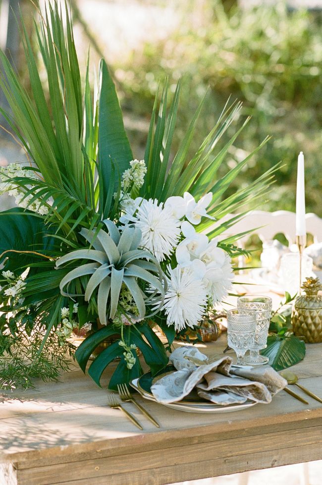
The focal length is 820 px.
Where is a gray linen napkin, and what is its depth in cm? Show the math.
Location: (214, 380)
Opposite edges: (155, 381), (286, 385)
Apparent size = √((286 - 155)² + (385 - 381)²) = 131 px
Physical size ≈ 27.3 cm
Distance = focal length · physical size / apparent size = 820 · 27.3 / 131 = 170.9 cm
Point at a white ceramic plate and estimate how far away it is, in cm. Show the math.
Location: (195, 406)
Opposite edges: (132, 387), (256, 404)
Apparent size = √((256 - 132)² + (404 - 387)²) = 125 px
Physical size ≈ 25.4 cm
Distance = focal length · physical size / apparent size = 820 · 25.4 / 125 = 166.6 cm
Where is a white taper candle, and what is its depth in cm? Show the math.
Location: (300, 197)
Opposite edges: (300, 151), (300, 235)
Apparent size = 235 - 151 = 84 px
Physical size ≈ 22.2 cm
Distance = focal length · physical size / apparent size = 820 · 22.2 / 84 = 216.7 cm
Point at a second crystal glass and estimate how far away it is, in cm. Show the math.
Location: (260, 325)
Opposite edges: (256, 295), (259, 365)
Apparent size = √((259 - 256)² + (365 - 295)²) = 70 px
Physical size ≈ 16.8 cm
Distance = focal length · physical size / apparent size = 820 · 16.8 / 70 = 196.8 cm
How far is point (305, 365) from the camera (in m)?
1.96
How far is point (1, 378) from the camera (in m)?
1.87
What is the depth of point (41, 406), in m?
1.74
